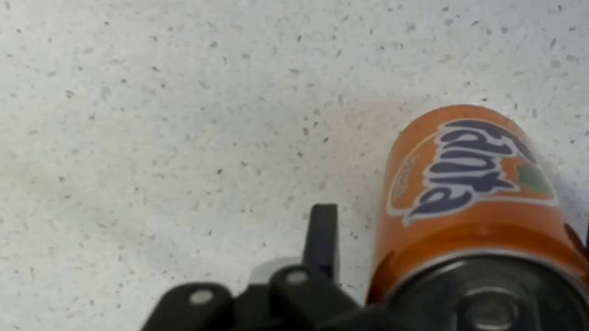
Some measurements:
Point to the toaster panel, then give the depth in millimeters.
not in the image
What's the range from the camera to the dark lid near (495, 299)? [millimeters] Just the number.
127
